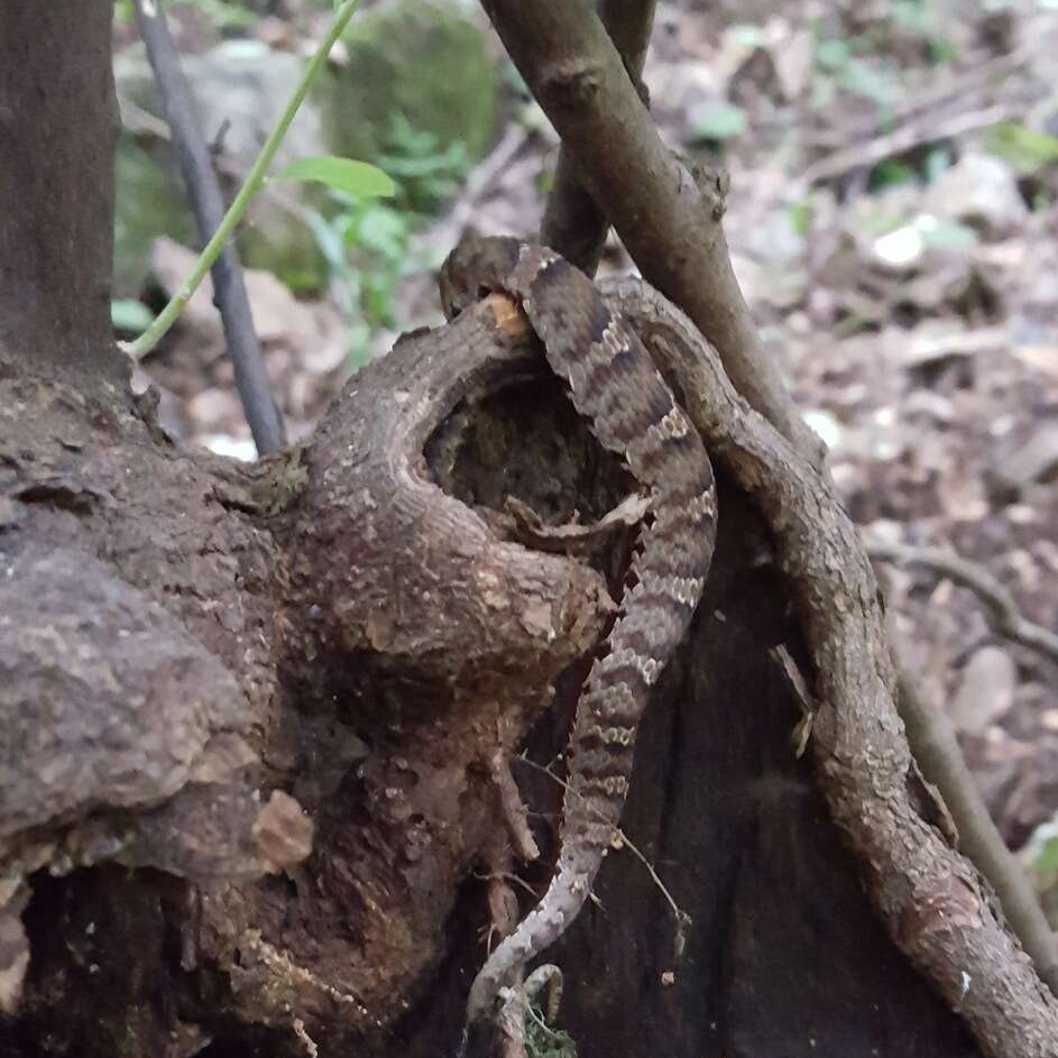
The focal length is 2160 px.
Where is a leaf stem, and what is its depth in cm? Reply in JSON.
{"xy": [269, 144], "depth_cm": 62.3}
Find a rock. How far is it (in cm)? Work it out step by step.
Location: (412, 89)
Opposite edges: (328, 137), (488, 47)
Apparent size = sqrt((488 - 328)^2 + (137 - 47)^2) = 184 px
Actual size: about 14.5 cm
Depth = focal length * actual size / apparent size = 2160 * 14.5 / 184 = 170.2 cm
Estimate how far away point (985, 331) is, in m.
1.55
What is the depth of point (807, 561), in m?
0.61
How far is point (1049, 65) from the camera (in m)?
1.86
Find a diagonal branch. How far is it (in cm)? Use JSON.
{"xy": [192, 159], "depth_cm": 78.1}
